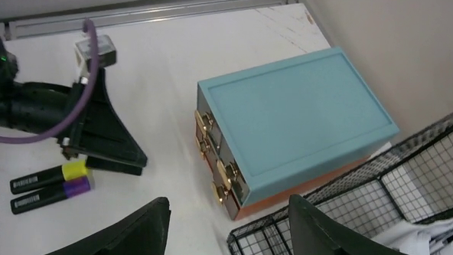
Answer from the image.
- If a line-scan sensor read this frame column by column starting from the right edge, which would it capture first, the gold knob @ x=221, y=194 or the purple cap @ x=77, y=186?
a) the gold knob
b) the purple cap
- a
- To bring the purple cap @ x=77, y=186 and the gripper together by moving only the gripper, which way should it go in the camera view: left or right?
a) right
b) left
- b
